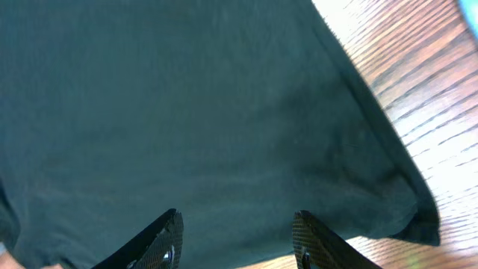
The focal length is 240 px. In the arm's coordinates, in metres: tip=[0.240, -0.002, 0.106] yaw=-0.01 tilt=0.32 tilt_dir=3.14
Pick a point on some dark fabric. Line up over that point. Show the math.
Dark fabric: pixel (190, 105)
Where the gripper would land: (282, 120)
Gap right in the image ≈ -0.083 m
Gap up in the image ≈ 0.003 m
Image right, in the arm's axes = (cos(yaw), sin(yaw)) = (cos(-0.01), sin(-0.01)) = (1.000, -0.010)
Image up, in the arm's axes = (-sin(yaw), cos(yaw)) = (0.010, 1.000)
Move = gap right × image right + gap up × image up = -0.083 × (1.000, -0.010) + 0.003 × (0.010, 1.000) = (-0.083, 0.004) m
Goal = tip + move = (0.240, -0.002) + (-0.083, 0.004) = (0.157, 0.002) m
Distance to move = √((-0.083)² + 0.004²) = 0.083 m
Lined up before the move (within 0.02 m)? 0.083 ≥ 0.02, so no
